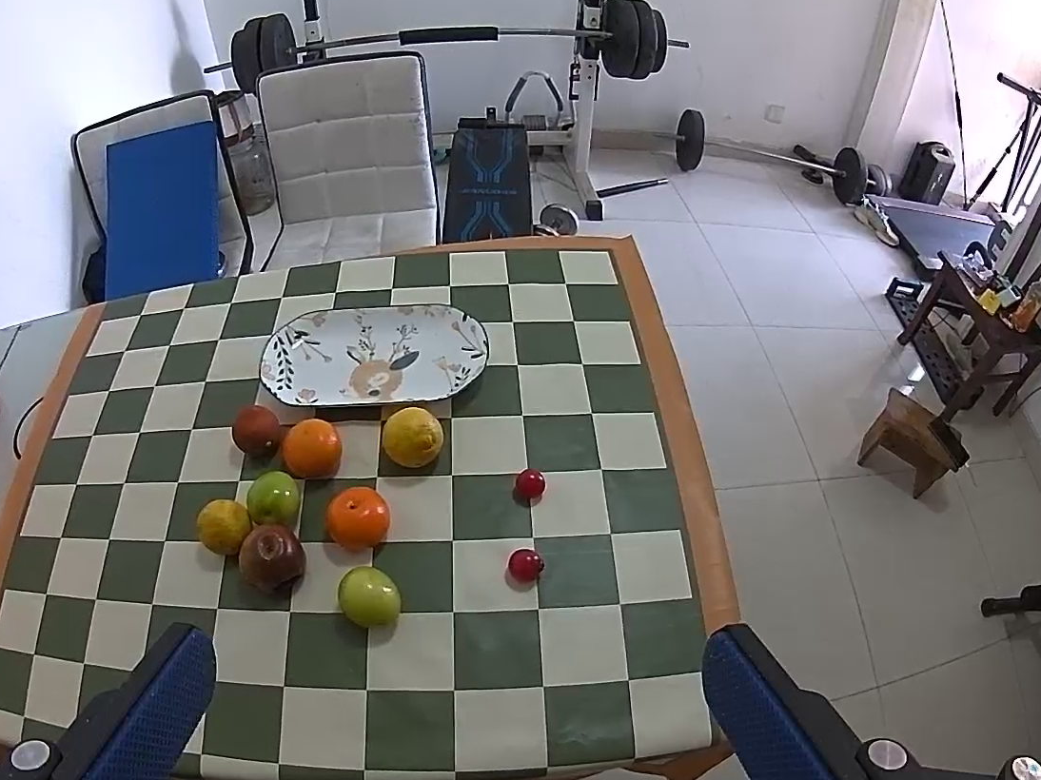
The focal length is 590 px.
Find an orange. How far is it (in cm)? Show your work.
Position in the image: (354, 516)
Endpoints: (325, 518), (389, 518)
Size in pixels = 389 - 325 = 64 px
True size ≈ 6.4 cm
Distance = focal length · true size / size in pixels = 590 · 6.4 / 64 = 59.0 cm
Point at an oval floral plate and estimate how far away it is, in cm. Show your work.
Position in the image: (348, 357)
Endpoints: (261, 362), (487, 349)
Size in pixels = √((487 - 261)² + (362 - 349)²) = 226 px
True size ≈ 28.3 cm
Distance = focal length · true size / size in pixels = 590 · 28.3 / 226 = 73.9 cm
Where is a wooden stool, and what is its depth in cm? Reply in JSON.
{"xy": [909, 429], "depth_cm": 126.4}
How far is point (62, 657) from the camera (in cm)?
51.9
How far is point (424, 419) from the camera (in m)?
0.614
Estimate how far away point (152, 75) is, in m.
1.423
